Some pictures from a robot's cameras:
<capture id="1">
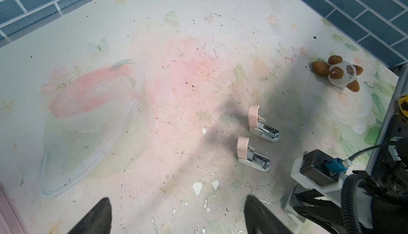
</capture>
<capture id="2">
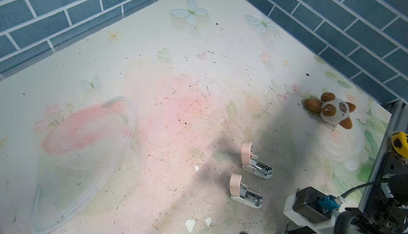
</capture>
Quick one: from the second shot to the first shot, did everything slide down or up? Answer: Up
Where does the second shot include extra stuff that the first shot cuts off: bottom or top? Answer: Top
